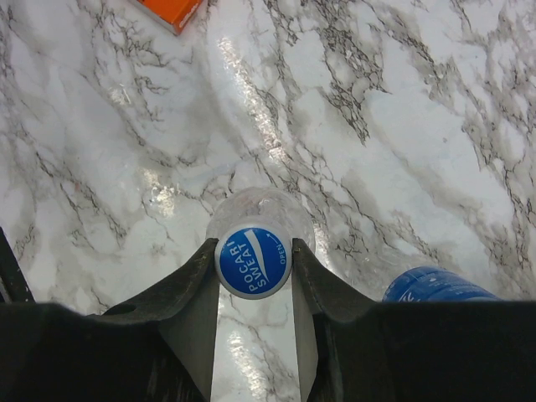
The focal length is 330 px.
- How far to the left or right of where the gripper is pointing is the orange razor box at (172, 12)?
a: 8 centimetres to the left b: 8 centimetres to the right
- a: 8 centimetres to the left
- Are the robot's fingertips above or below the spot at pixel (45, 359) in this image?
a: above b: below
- a: above
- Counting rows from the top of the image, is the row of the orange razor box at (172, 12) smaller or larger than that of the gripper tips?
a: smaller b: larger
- a: smaller
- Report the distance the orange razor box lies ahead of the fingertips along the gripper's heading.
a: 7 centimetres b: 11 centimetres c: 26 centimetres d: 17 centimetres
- c: 26 centimetres
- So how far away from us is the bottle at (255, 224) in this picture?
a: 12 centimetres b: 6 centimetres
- a: 12 centimetres
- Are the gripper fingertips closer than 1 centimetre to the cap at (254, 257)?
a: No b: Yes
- a: No
